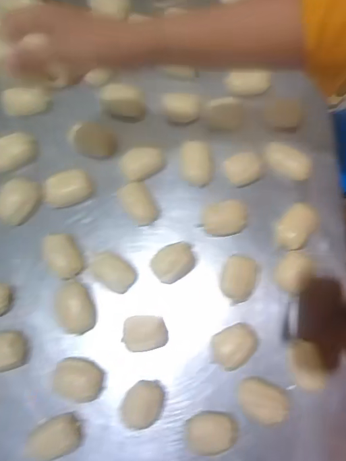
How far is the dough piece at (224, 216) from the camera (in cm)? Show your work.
Opposite edges: (200, 218), (247, 218)
Real span ≈ 6.3 cm
Span in the image = 247 − 200 = 47 px
Focal length ≈ 400 px
Depth = focal length × real span / span in the image = 400 × 6.3 / 47 = 53.6 cm
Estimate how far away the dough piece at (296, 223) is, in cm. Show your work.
Opposite edges: (309, 205), (281, 247)
Real span ≈ 6.9 cm
Span in the image = √((309 − 281)² + (247 − 205)²) = 50 px
Depth = focal length × real span / span in the image = 400 × 6.9 / 50 = 55.2 cm
